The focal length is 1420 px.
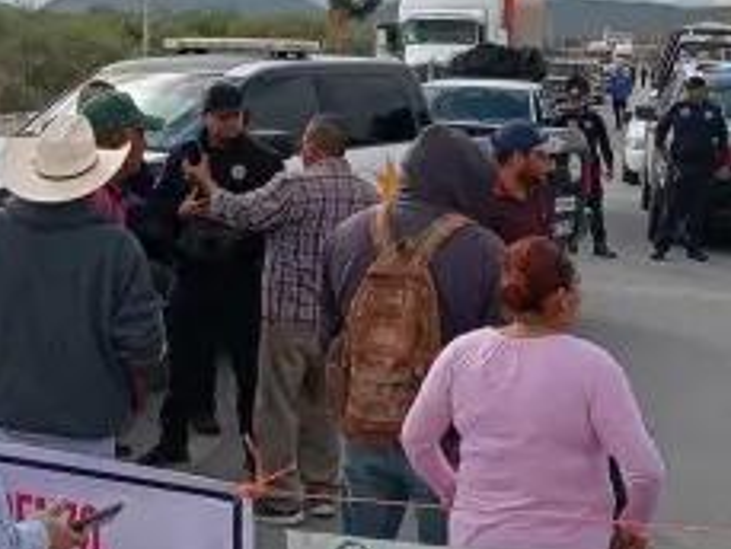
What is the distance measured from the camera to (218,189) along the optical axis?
6687 mm

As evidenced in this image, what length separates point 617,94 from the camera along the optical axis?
127 feet

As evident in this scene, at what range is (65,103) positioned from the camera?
9.21 meters

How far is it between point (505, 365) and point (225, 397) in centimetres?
544

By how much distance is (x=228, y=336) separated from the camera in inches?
287

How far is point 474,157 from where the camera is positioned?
14.4 ft

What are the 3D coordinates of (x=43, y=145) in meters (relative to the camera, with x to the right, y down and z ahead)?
(-1.04, -0.42, 4.51)

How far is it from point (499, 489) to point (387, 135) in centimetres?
681

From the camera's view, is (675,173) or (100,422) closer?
(100,422)

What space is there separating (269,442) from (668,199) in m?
9.27

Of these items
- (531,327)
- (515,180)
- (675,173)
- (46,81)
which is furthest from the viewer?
(46,81)

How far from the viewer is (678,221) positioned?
14956 millimetres

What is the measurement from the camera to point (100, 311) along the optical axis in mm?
4459

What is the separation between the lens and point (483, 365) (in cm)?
353

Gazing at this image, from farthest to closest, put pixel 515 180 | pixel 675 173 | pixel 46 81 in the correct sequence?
pixel 46 81, pixel 675 173, pixel 515 180

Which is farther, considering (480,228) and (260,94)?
(260,94)

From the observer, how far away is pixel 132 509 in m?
3.06

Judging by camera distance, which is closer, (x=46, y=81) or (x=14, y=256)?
(x=14, y=256)

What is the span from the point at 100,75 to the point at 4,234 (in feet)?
17.3

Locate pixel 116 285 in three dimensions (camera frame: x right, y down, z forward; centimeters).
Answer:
(-79, 4, 450)

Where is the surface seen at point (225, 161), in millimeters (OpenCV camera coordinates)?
(-686, -553, 6881)

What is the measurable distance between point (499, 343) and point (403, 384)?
847 mm

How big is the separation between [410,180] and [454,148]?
0.17m
